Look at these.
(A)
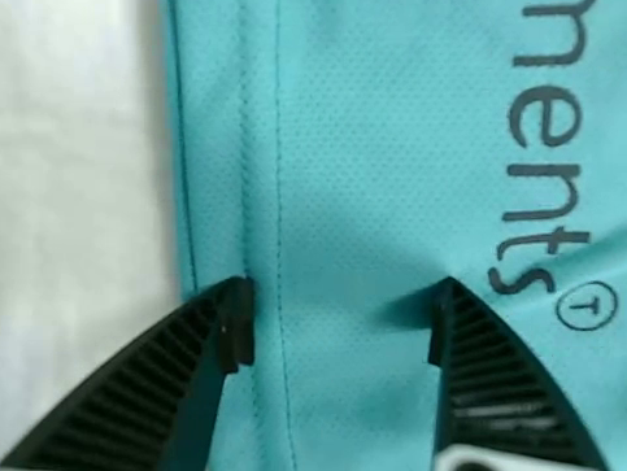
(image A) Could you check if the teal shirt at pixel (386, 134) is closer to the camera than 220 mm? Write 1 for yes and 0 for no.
1
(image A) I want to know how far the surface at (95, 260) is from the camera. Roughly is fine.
Approx. 123 mm
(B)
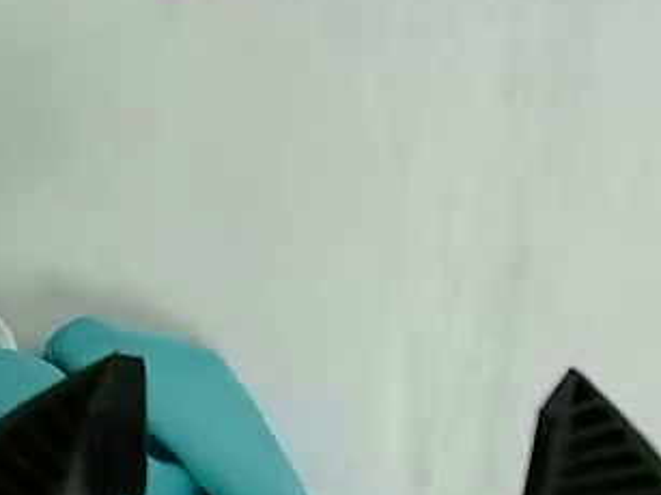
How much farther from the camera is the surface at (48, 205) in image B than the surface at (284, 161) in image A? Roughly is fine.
181 mm
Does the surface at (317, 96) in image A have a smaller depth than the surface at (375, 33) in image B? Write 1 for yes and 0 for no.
1
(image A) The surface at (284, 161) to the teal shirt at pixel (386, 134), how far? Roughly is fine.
Approx. 20 mm
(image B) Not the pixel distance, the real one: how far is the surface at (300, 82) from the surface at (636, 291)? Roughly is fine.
Approx. 111 mm
